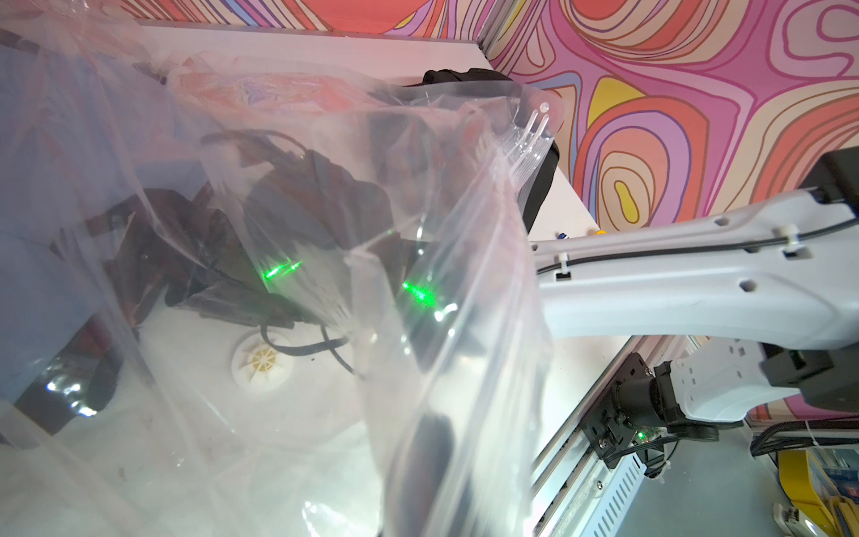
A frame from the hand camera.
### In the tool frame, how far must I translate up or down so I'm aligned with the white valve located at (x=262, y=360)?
12.5 cm down

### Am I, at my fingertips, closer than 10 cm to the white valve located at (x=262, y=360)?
no

